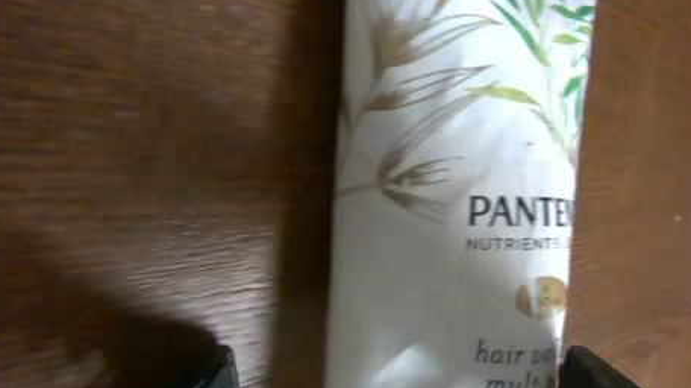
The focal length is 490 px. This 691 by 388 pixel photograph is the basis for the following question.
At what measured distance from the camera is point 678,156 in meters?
0.246

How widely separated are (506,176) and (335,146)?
3.8 centimetres

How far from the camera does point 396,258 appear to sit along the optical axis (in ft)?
0.295

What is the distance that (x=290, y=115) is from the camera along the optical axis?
0.325ft

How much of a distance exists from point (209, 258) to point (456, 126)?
51 mm

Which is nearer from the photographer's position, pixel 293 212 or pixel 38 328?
pixel 38 328

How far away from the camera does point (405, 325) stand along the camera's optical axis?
0.090 meters

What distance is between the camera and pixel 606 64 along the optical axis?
179mm

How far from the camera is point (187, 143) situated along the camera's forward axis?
0.088 meters

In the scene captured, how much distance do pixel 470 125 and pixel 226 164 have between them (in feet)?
0.148

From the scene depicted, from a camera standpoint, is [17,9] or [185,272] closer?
[17,9]

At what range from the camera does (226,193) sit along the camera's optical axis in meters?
0.094

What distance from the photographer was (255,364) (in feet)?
0.340

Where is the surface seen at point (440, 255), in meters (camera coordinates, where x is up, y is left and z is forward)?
(-0.011, -0.017, 0.088)

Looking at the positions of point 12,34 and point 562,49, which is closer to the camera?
point 12,34

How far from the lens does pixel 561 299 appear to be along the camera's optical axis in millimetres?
90

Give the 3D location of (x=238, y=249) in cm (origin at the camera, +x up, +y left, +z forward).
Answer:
(-1.1, 2.0, 9.7)

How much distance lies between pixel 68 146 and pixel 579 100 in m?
0.092

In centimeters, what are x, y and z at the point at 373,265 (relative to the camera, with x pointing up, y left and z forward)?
(-1.3, -0.5, 9.2)

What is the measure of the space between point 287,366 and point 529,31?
8.5 cm

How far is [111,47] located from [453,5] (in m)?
0.056
